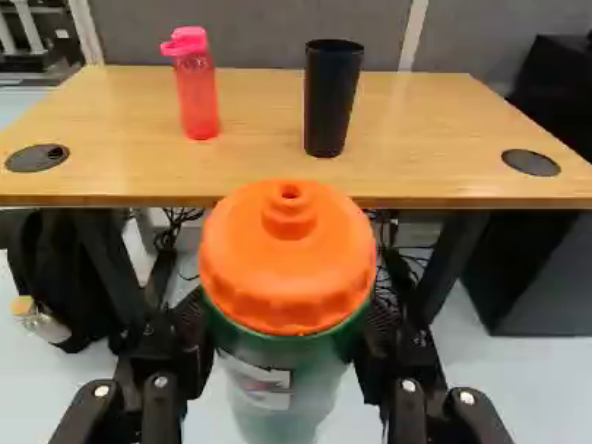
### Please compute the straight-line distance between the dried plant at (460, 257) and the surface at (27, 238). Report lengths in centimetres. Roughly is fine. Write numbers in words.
can't see any dried plant

### What depth would a depth sensor at the camera report for the wooden table at (417, 138)? Report lengths in centimetres. Roughly is fine. Write numbers in words.
sixty-eight centimetres

